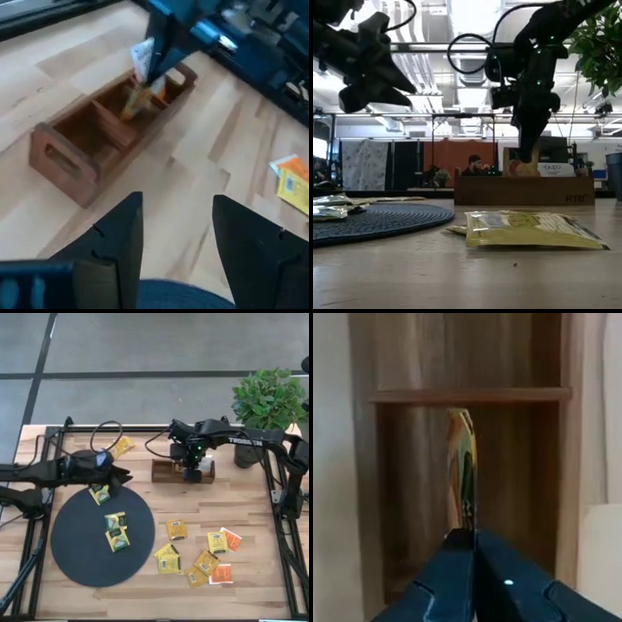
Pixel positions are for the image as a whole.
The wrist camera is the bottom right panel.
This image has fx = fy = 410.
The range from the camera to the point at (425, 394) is 7.0 inches.
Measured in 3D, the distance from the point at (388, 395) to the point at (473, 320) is 2.0 inches.
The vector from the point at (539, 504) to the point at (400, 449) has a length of 2.7 inches.
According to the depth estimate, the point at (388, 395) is 7.1 inches from the camera.
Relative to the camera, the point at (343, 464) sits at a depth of 7.3 inches.
